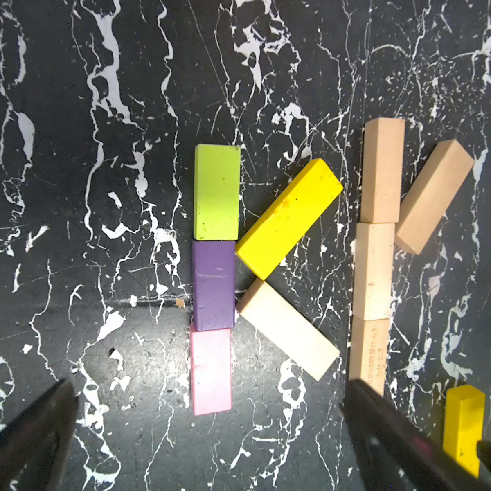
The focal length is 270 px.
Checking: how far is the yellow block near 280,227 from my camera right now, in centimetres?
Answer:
20.0 centimetres.
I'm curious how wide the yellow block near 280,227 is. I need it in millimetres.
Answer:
33 millimetres.
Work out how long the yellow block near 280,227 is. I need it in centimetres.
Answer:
9.1 centimetres.
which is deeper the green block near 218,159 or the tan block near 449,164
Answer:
The tan block.
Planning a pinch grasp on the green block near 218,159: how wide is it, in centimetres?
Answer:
3.1 centimetres.
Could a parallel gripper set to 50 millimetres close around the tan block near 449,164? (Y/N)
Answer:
Y.
